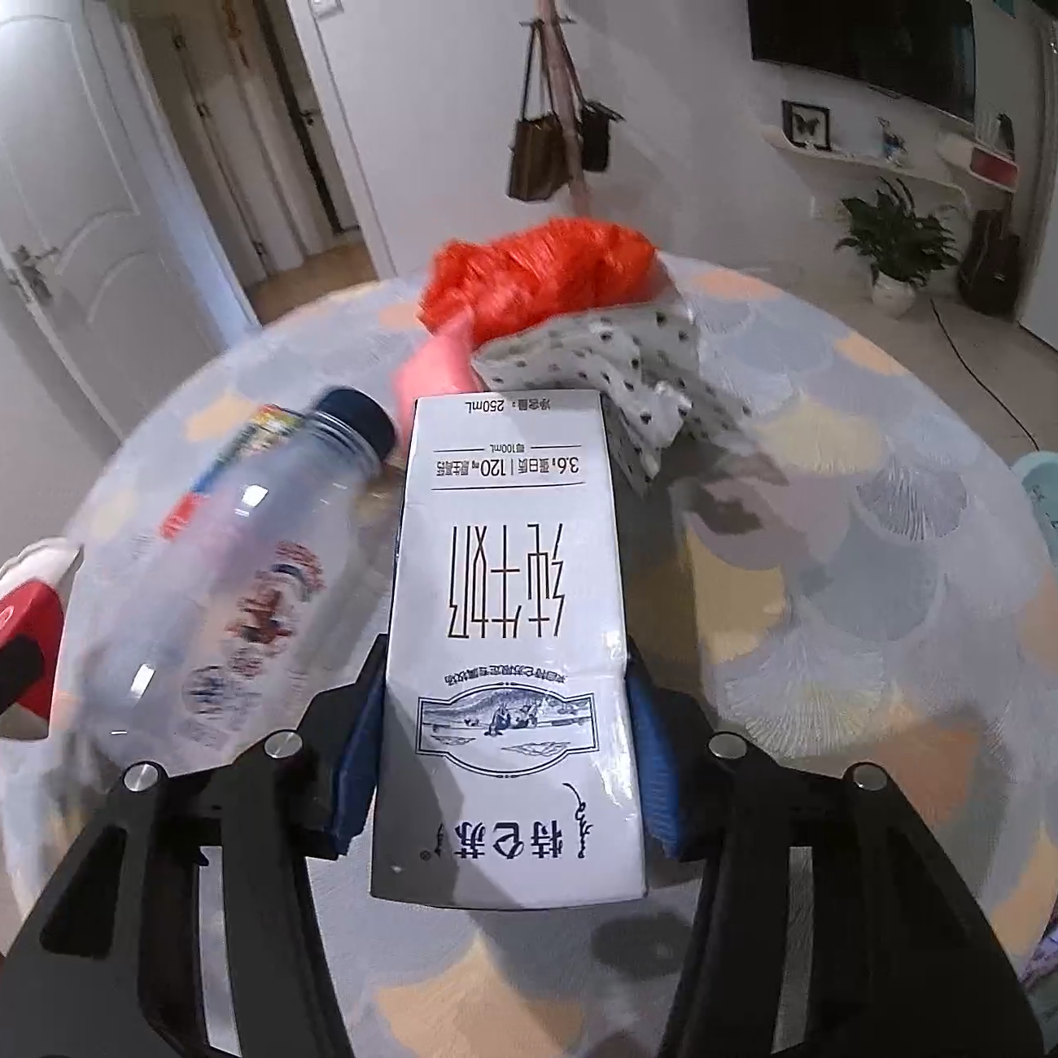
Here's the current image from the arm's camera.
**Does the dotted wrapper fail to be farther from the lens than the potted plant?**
yes

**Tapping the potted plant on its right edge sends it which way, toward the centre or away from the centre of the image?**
toward the centre

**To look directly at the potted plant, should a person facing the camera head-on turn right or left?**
left

